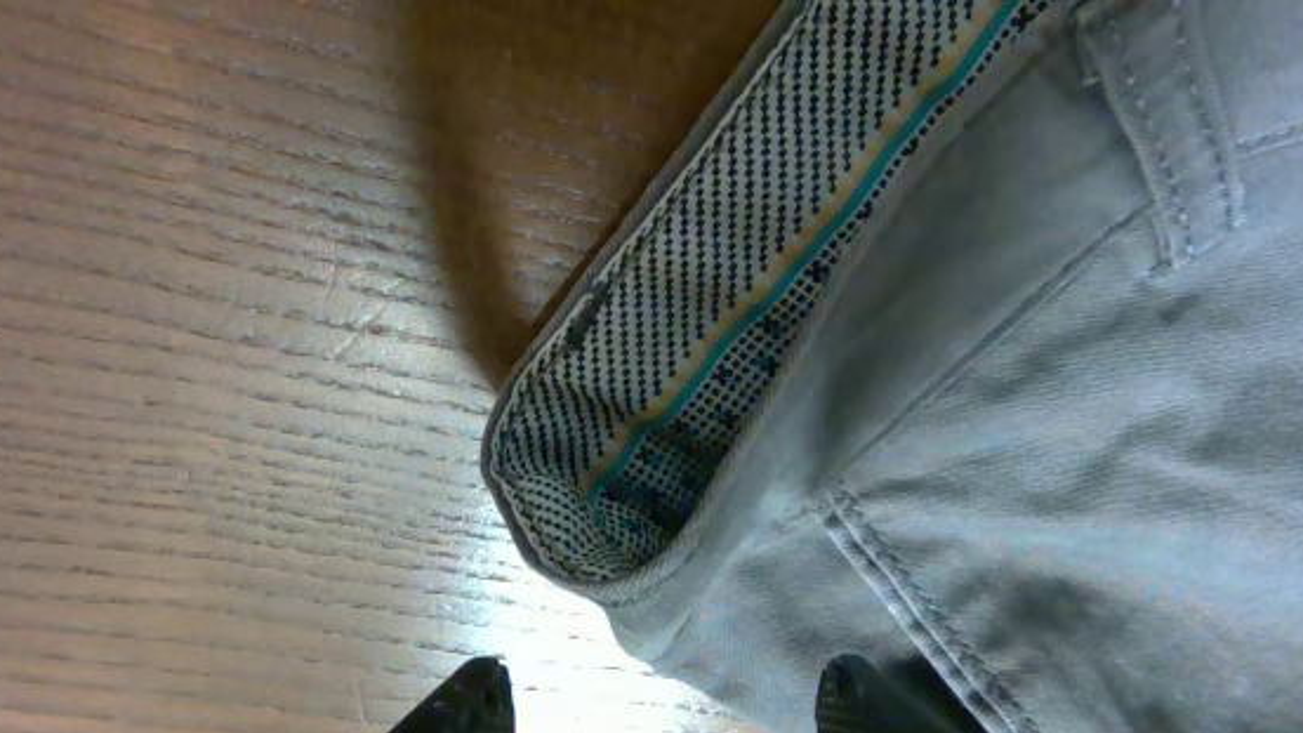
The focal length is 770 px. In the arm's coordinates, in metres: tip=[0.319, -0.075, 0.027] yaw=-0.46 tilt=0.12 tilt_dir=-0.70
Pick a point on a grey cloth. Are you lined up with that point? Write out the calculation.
Grey cloth: at (1063, 498)
Going straight down, the gripper lands at: (638, 547)
Error right in the picture ~ 0.073 m
Error up in the picture ~ 0.003 m
Picture right, in the arm's axes = (cos(yaw), sin(yaw)) = (cos(-0.46), sin(-0.46)) = (0.896, -0.444)
Picture up, in the arm's axes = (-sin(yaw), cos(yaw)) = (0.444, 0.896)
Move = error right * picture right + error up * picture up = 0.073 * (0.896, -0.444) + 0.003 * (0.444, 0.896) = (0.067, -0.030) m
New position = tip + move = (0.319, -0.075) + (0.067, -0.030) = (0.386, -0.105) m
Length of the move = sqrt(0.067**2 + (-0.030)**2) = 0.073 m
Lined up (within 0.02 m)? 0.073 >= 0.02, so no
